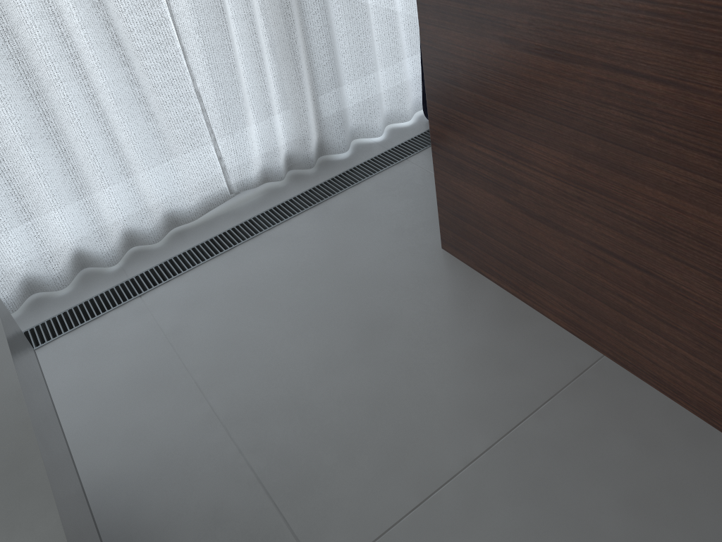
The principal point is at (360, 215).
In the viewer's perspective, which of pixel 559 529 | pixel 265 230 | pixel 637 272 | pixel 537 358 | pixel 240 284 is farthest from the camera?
pixel 265 230

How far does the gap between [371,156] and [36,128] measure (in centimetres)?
115

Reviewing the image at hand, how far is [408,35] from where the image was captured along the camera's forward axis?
2431mm

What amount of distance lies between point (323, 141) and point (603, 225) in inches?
52.3

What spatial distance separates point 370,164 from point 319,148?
22 cm

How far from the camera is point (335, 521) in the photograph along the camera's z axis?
124 cm

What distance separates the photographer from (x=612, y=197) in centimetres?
123

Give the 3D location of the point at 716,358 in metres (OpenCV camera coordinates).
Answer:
(0.68, 0.27, 1.19)

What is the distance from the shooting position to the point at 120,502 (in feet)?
4.42

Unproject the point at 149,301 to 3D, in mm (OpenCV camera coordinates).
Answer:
(-641, 262, 1889)

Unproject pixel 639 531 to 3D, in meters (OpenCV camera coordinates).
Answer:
(0.51, 0.58, 1.14)

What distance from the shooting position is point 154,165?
6.66ft

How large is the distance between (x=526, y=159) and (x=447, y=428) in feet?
2.04

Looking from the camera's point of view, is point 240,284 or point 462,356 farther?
point 240,284

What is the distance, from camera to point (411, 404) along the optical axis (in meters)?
1.44

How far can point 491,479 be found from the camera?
126 cm

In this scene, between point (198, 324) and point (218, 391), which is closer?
point (218, 391)

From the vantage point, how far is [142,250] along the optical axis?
2.12m

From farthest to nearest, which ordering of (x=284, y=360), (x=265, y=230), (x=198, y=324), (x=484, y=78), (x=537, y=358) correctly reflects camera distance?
(x=265, y=230) > (x=198, y=324) > (x=284, y=360) > (x=537, y=358) > (x=484, y=78)

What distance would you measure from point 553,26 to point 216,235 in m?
1.35

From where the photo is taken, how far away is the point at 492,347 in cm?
154

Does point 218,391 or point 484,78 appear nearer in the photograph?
point 484,78

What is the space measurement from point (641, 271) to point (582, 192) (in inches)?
7.7
